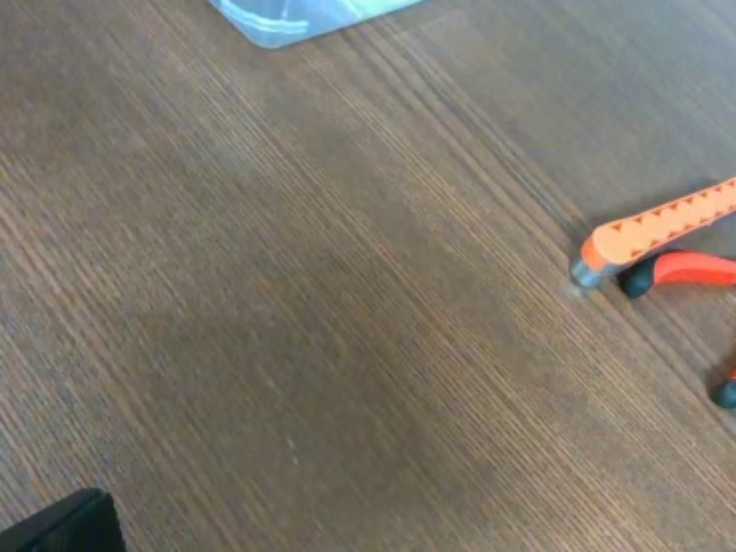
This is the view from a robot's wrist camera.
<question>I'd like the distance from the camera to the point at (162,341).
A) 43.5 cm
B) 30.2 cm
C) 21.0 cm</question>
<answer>C</answer>
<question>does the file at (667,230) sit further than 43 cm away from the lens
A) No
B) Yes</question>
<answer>A</answer>
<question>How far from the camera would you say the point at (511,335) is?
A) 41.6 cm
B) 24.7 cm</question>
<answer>B</answer>
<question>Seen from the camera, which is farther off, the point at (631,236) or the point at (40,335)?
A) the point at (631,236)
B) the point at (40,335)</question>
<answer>A</answer>
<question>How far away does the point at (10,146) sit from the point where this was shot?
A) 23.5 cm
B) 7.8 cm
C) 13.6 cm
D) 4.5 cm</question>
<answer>A</answer>
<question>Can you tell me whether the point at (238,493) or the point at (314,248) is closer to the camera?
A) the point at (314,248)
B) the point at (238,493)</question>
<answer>B</answer>
